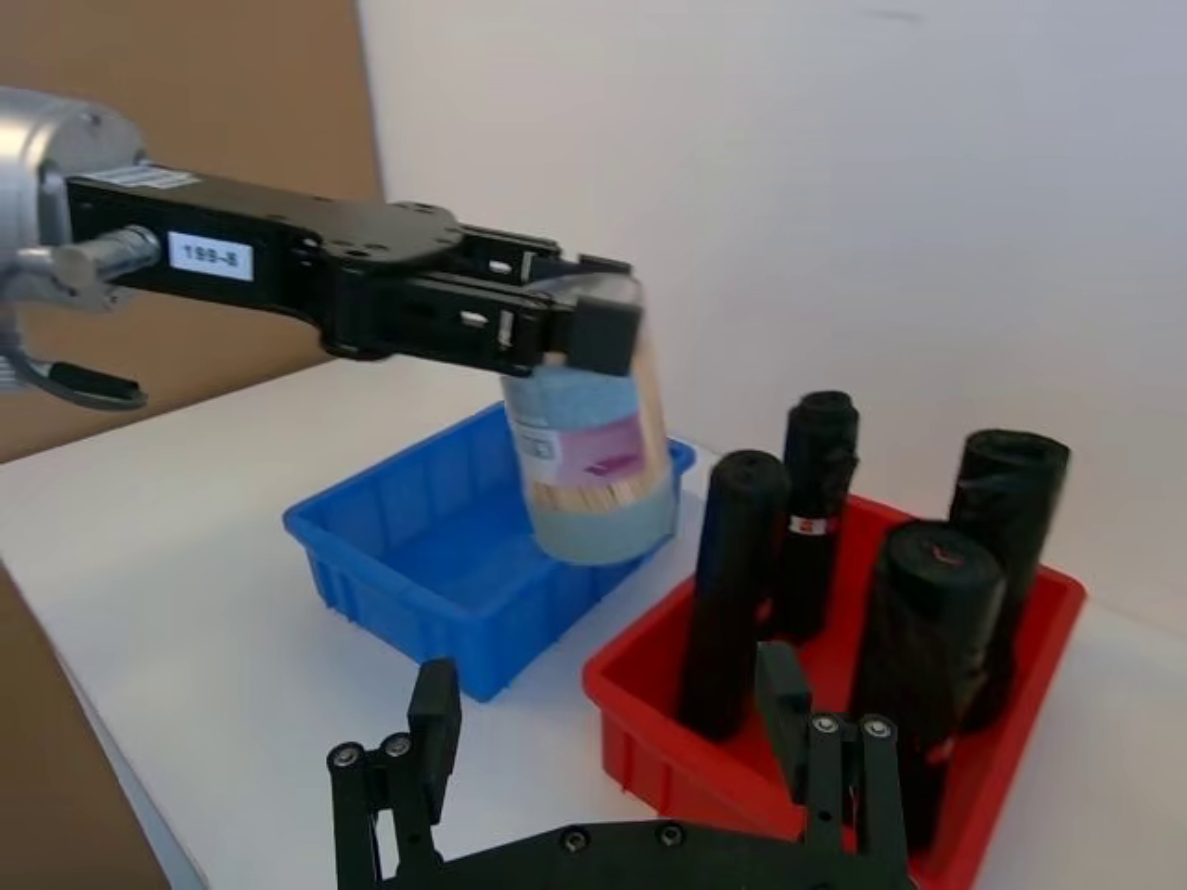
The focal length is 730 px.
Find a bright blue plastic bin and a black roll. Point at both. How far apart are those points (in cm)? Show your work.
Bright blue plastic bin: at (421, 551), depth ~ 54.6 cm
Black roll: at (748, 483), depth ~ 32.1 cm
Gap across the image ~ 20.5 cm
Depth gap = 54.6 - 32.1 = 22.5 cm
Distance = sqrt(gap across the image**2 + depth gap**2) = sqrt(20.5**2 + 22.5**2) = 30.4 cm
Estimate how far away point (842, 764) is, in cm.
13.6
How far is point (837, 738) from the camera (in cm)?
13.5
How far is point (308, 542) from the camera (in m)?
0.444
